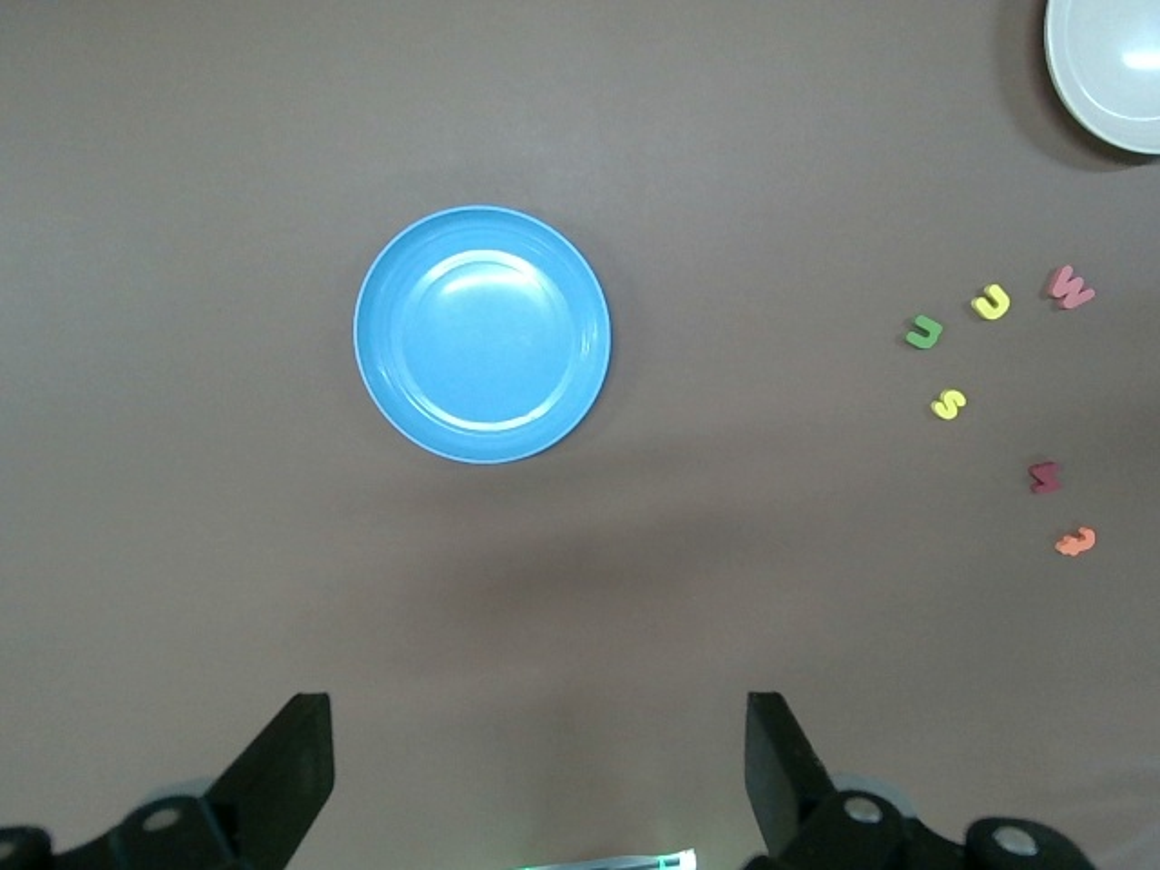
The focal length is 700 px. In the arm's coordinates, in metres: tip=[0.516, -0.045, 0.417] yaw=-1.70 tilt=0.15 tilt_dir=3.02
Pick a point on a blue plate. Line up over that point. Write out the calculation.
Blue plate: at (481, 312)
Spot straight below the gripper: (571, 402)
Error right in the image ≈ -0.071 m
Error up in the image ≈ 0.070 m
Image right, in the arm's axes = (cos(yaw), sin(yaw)) = (cos(-1.70), sin(-1.70)) = (-0.129, -0.992)
Image up, in the arm's axes = (-sin(yaw), cos(yaw)) = (0.992, -0.129)
Move = error right * image right + error up * image up = -0.071 * (-0.129, -0.992) + 0.070 * (0.992, -0.129) = (0.079, 0.061) m
Target = tip + move = (0.516, -0.045) + (0.079, 0.061) = (0.595, 0.016) m
Distance to move = sqrt(0.079^2 + 0.061^2) = 0.100 m
Lined up to begin with (within 0.02 m)? 0.100 >= 0.02, so no
